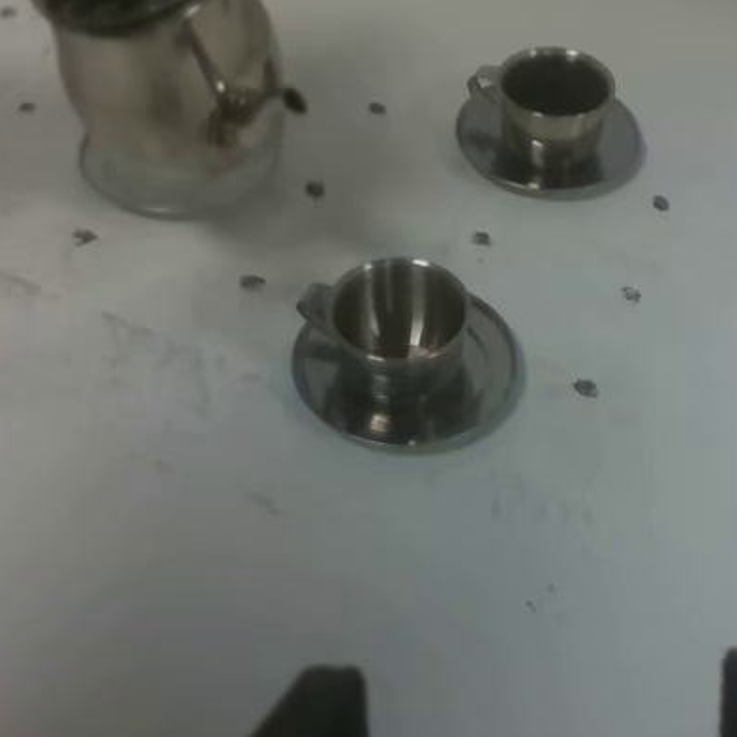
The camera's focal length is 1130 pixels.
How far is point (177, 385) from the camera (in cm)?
47.2
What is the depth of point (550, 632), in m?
0.404
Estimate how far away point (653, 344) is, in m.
0.501
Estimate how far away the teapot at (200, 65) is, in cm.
48.1
